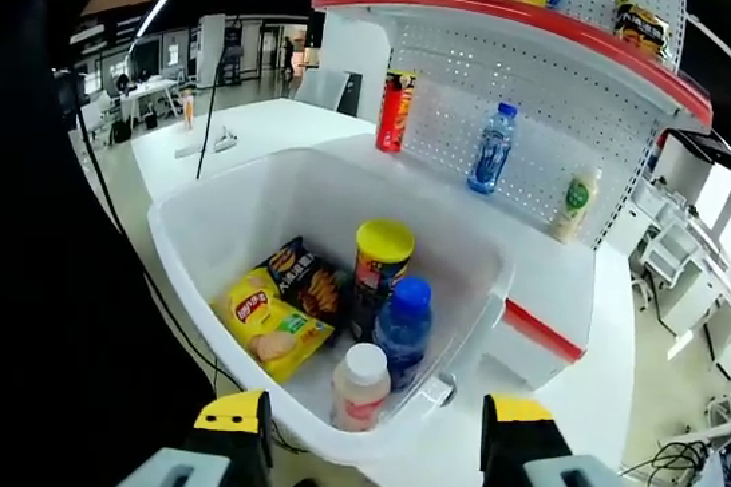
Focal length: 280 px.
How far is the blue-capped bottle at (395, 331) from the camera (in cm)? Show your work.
Real size ≈ 6.0 cm
Endpoints: (375, 326), (427, 339)
Size in the image = √((427 − 375)² + (339 − 326)²) = 54 px
Depth = focal length × real size ÷ size in the image = 280 × 6.0 ÷ 54 = 31.1 cm
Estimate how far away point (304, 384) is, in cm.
38.6
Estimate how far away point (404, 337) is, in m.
0.297
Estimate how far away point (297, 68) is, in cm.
503.8
